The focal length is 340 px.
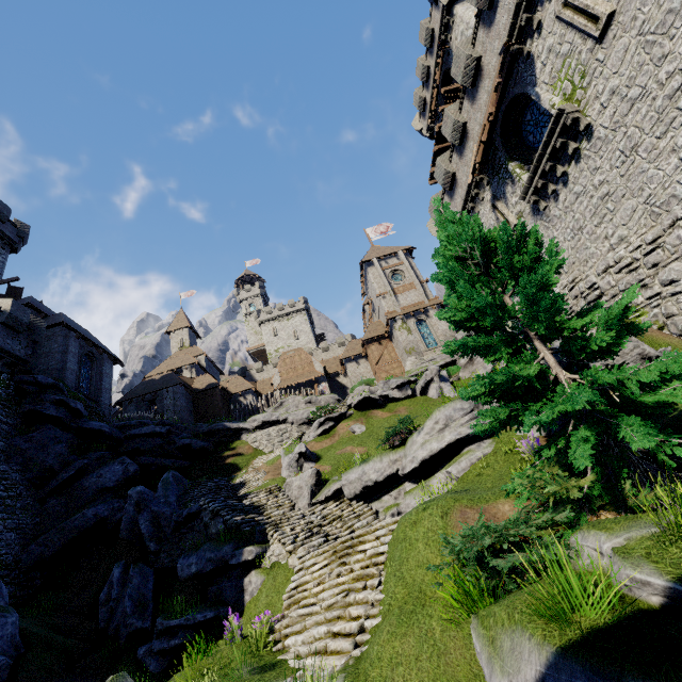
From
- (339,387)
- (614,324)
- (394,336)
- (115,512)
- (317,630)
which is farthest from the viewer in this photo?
(339,387)

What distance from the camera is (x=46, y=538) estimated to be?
1802 cm

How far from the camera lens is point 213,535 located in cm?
1503

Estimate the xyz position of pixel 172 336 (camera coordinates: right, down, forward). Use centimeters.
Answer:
(-2696, -77, 5444)

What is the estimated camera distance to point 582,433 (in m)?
5.46

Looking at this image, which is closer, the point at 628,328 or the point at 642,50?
the point at 628,328

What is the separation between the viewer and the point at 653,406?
6.21 m

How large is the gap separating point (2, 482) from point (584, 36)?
107 ft

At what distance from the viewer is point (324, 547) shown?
38.7ft

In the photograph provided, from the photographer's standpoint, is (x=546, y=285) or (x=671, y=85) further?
(x=671, y=85)

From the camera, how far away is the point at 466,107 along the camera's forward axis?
1870 cm

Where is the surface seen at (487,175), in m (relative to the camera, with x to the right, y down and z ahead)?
(8.31, -9.40, 19.34)

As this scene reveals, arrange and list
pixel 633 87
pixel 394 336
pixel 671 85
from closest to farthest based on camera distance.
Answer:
pixel 671 85 < pixel 633 87 < pixel 394 336

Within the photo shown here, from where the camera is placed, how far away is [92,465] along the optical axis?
21922 mm

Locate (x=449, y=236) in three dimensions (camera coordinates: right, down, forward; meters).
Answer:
(2.82, -2.74, 8.90)

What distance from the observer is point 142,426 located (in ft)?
85.4

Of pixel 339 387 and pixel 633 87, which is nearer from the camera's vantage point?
pixel 633 87

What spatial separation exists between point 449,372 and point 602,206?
717 inches

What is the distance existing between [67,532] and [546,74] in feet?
104

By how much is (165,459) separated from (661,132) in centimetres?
3122

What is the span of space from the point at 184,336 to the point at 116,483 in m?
35.9

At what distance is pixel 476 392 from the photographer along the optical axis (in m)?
6.74

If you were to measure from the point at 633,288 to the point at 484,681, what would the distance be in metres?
6.80
